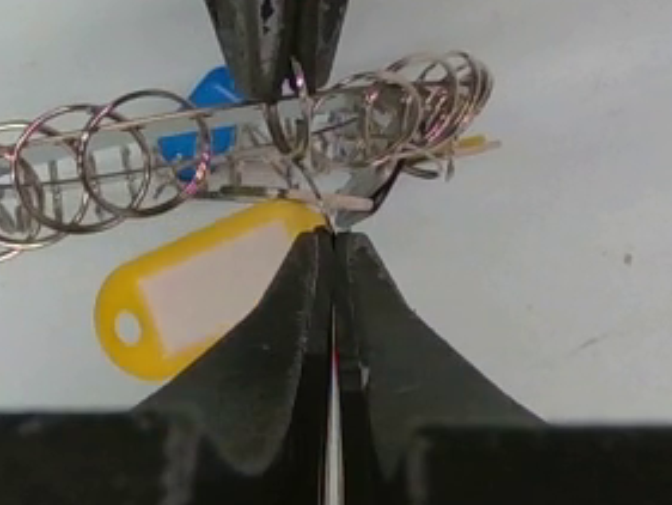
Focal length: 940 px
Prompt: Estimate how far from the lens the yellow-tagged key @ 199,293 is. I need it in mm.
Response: approximately 165 mm

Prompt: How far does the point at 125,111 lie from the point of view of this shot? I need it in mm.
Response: approximately 330 mm

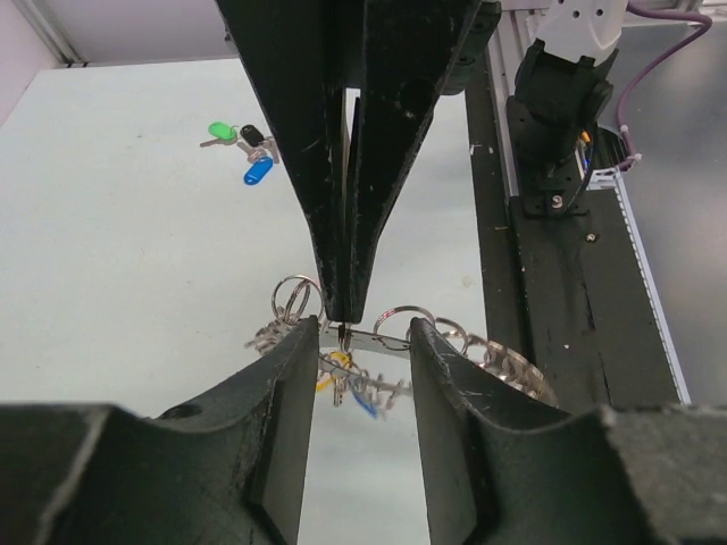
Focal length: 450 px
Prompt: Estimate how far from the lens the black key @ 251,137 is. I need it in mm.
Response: approximately 608 mm

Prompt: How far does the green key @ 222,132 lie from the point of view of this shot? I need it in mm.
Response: approximately 624 mm

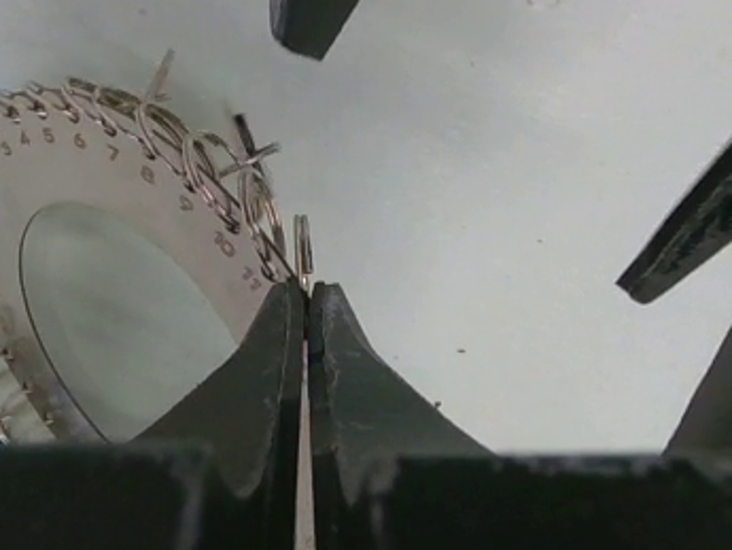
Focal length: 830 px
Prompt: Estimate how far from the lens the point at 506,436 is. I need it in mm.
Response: approximately 265 mm

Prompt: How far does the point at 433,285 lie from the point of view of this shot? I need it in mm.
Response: approximately 253 mm

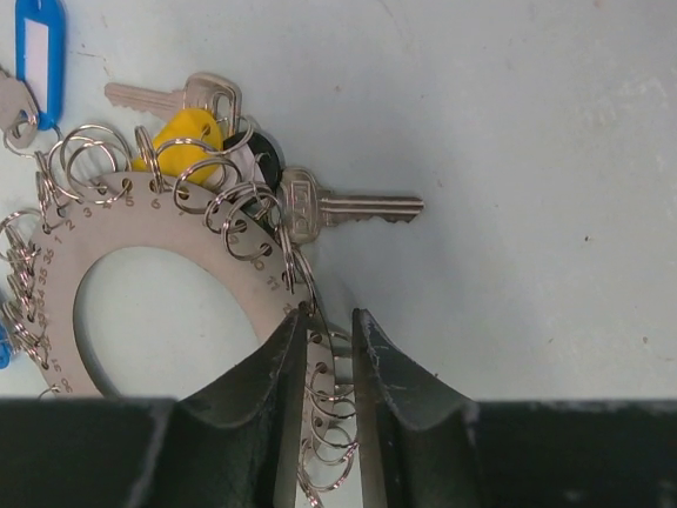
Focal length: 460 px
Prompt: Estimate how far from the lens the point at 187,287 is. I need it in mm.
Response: approximately 173 mm

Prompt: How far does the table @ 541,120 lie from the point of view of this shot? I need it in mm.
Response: approximately 123 mm

